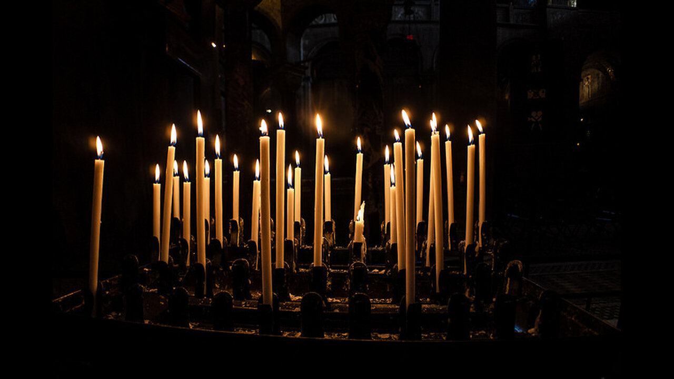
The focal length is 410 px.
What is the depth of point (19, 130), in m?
0.376
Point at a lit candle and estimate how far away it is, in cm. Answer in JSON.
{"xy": [409, 210], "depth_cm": 48.8}
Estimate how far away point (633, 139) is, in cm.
35.2
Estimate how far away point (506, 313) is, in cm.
46.2
